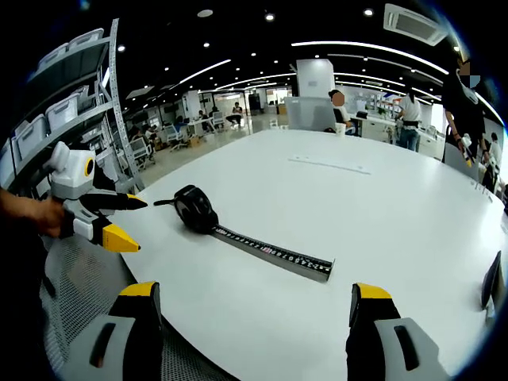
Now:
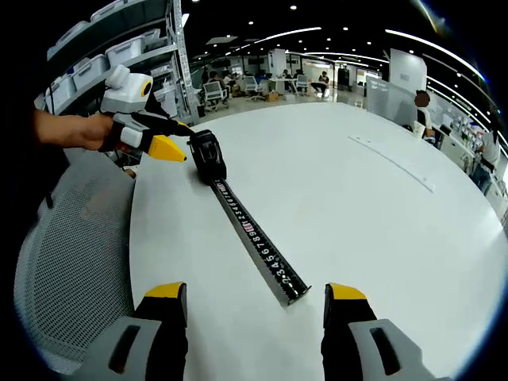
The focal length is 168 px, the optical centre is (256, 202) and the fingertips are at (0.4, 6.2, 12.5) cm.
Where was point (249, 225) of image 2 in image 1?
[266, 248]
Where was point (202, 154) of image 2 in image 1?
[197, 207]
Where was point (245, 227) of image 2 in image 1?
[266, 251]
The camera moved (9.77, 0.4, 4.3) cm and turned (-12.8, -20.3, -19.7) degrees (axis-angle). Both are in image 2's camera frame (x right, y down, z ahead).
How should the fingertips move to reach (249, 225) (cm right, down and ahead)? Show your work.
In image 1: (266, 248)
Lens distortion: small
With the camera's turn undone = (266, 248) rotated by (12.8, 20.3, 19.7) degrees = (316, 223)
Disparity in x = 316 - 249 = 67 px
Pixels from centre = 316 - 256 = 60 px
Depth = (focal length × move right - pixels from centre × move ahead) / disparity = (168 × 9.77 - 60 × 4.3) / 67 = (1641.36 - 258) / 67 = 1383.36 / 67 = 20.6 cm
Right of the camera = (x - centre x) × depth / focal length = (249 - 256) × 20.6 / 168 = -0.9 cm
Down from the camera = (y - centre y) × depth / focal length = (225 - 202) × 20.6 / 168 = 2.8 cm
Offset = (right, down, depth) - fingertips = (-0.9, 2.8, 20.6) - (0.4, 6.2, 12.5) = (-1.3, -3.4, 8.1) cm
Between the fingers? no
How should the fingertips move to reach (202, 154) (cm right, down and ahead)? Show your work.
In image 1: (197, 207)
Lens distortion: small
With the camera's turn undone = (197, 207) rotated by (12.8, 20.3, 19.7) degrees = (265, 160)
Disparity in x = 265 - 202 = 63 px
Pixels from centre = 265 - 256 = 9 px
Depth = (focal length × move right - pixels from centre × move ahead) / disparity = (168 × 9.77 - 9 × 4.3) / 63 = (1641.36 - 38.7) / 63 = 1602.66 / 63 = 25.4 cm
Right of the camera ≈ -8.6 cm
Down from the camera ≈ -7.8 cm
Offset = (right, down, depth) - fingertips = (-8.6, -7.8, 25.4) - (0.4, 6.2, 12.5) = (-9.0, -14.0, 12.9) cm
Between the fingers? no
